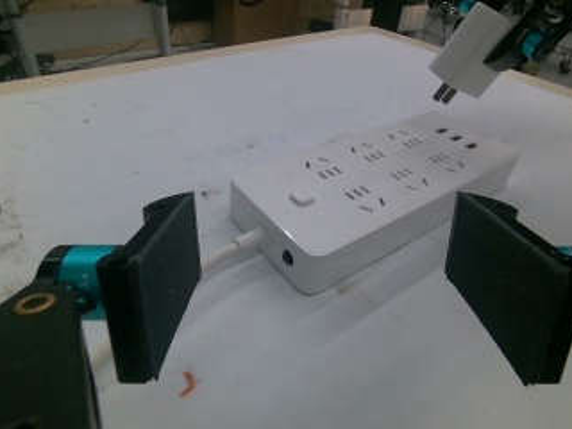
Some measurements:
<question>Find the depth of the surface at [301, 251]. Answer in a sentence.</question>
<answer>From the viewpoint of this photo, the surface at [301, 251] is 0.198 meters away.</answer>
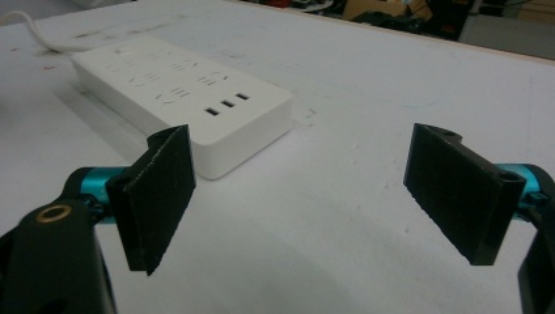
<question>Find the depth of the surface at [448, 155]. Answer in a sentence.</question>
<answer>From the viewpoint of this photo, the surface at [448, 155] is 0.086 meters away.</answer>
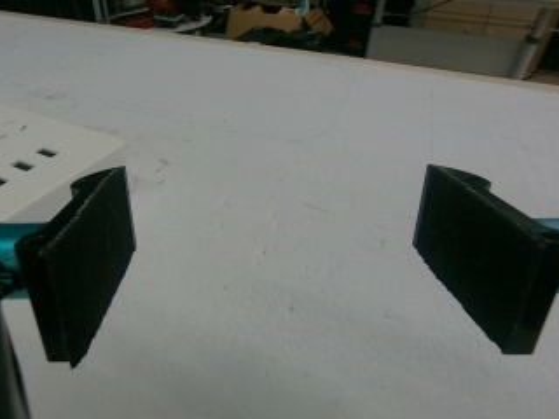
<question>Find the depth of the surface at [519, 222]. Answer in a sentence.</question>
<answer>From the viewpoint of this photo, the surface at [519, 222] is 0.076 meters away.</answer>
